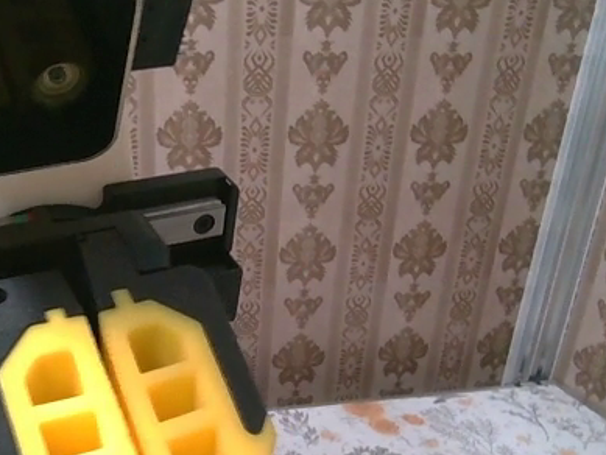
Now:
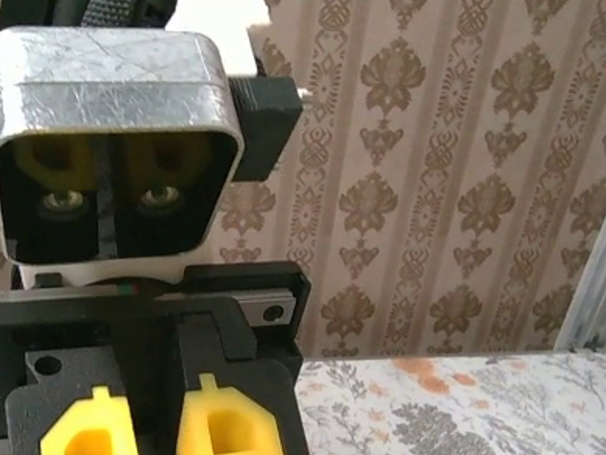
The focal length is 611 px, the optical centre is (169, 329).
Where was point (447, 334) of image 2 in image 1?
[398, 376]
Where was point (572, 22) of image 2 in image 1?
[477, 80]
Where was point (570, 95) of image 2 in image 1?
[485, 145]
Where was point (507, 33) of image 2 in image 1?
[419, 92]
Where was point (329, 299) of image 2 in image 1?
[279, 349]
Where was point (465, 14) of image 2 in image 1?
[379, 77]
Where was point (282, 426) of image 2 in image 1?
moved
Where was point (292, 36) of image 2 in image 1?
[220, 103]
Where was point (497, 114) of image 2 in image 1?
[420, 165]
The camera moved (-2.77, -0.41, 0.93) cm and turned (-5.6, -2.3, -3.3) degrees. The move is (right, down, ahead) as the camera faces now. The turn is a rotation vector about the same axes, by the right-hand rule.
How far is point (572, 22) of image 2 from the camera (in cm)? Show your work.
Match in image 1: (477, 80)
Lens distortion: too large to triangulate
Estimated depth: about 60.8 cm
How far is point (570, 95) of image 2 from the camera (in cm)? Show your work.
Match in image 1: (485, 145)
Lens distortion: too large to triangulate
Estimated depth: about 64.4 cm
